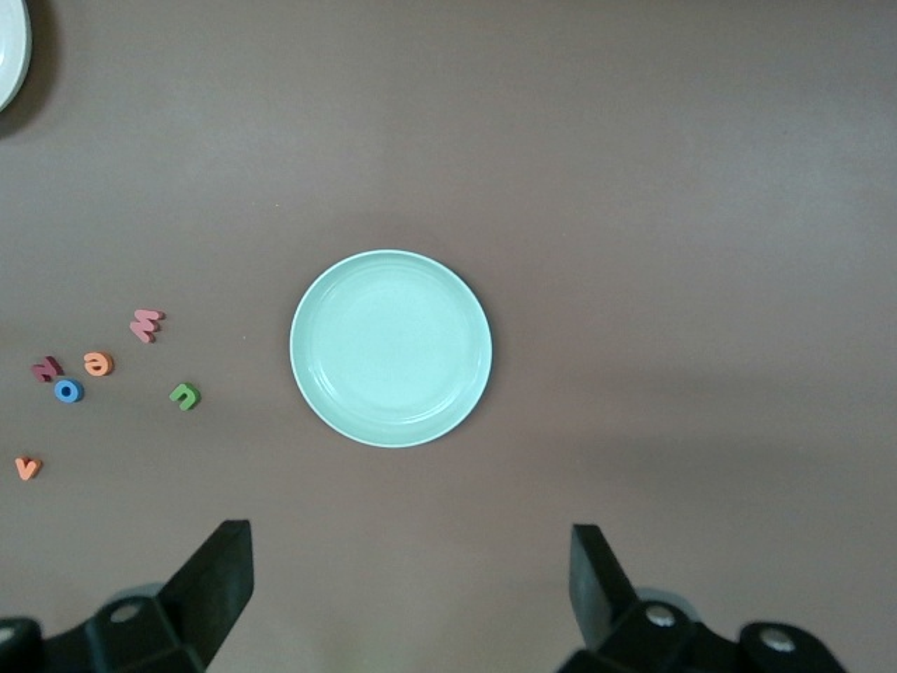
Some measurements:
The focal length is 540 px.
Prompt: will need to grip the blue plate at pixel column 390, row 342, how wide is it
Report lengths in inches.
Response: The span of the blue plate at pixel column 390, row 342 from edge to edge is 7.8 inches.

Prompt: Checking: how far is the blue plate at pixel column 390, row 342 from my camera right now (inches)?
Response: In this image, the depth of the blue plate at pixel column 390, row 342 is roughly 21.6 inches.

